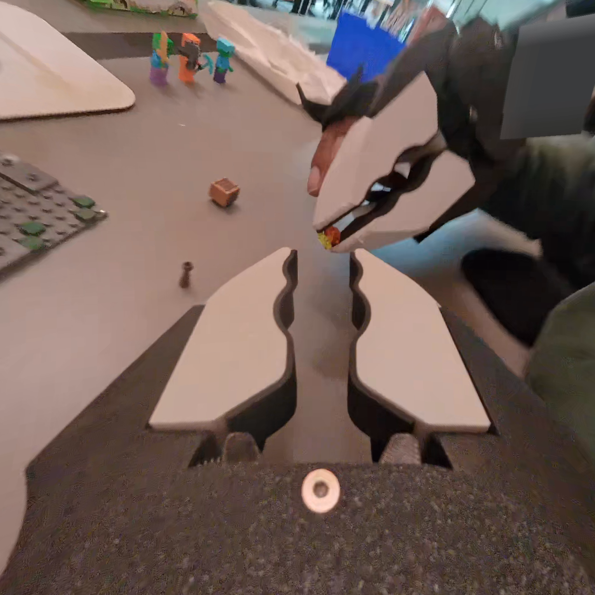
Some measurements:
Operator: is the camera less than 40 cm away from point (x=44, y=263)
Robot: yes
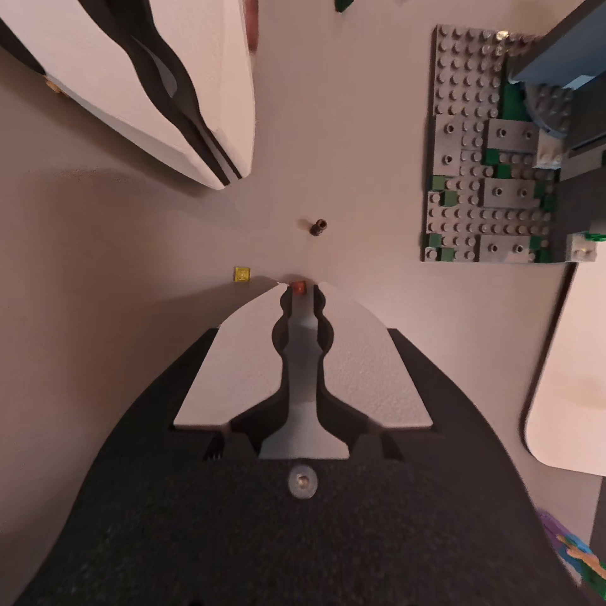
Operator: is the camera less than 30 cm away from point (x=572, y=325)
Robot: yes
